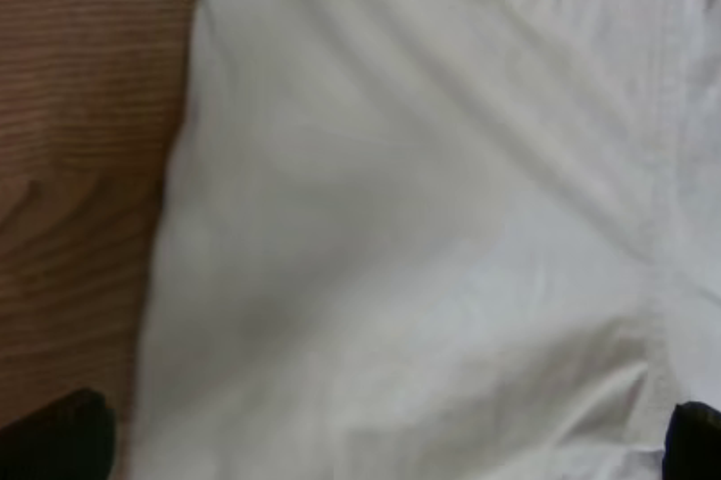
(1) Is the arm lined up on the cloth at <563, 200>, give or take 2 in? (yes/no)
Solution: no
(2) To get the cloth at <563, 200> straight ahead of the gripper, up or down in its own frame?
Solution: down
